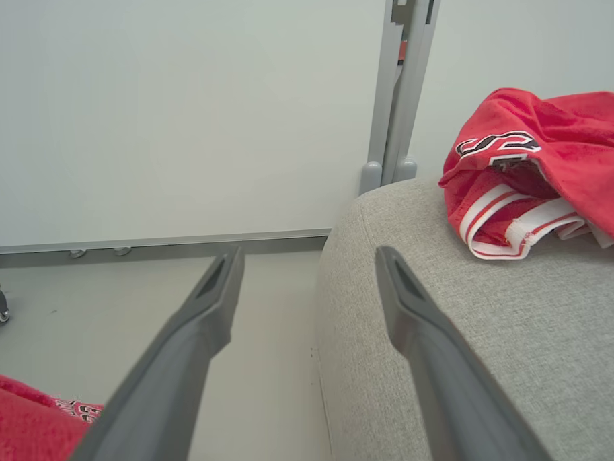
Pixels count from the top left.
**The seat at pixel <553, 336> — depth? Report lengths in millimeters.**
199

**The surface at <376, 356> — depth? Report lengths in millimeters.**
244

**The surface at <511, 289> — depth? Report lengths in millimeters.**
230

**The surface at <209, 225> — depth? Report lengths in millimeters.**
695

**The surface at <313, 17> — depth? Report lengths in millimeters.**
487

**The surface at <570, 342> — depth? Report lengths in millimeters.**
195

